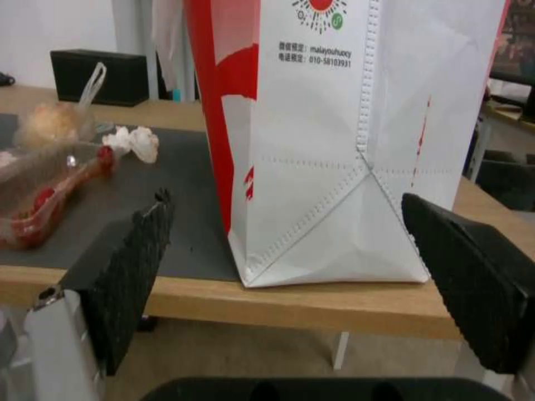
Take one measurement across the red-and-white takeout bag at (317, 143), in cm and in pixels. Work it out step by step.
True size ≈ 24.2 cm
Opposite edges: (209, 143), (468, 143)
Apparent size = 468 - 209 = 259 px
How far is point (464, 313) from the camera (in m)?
0.09
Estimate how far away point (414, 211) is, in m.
0.11
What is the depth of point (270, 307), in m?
0.26
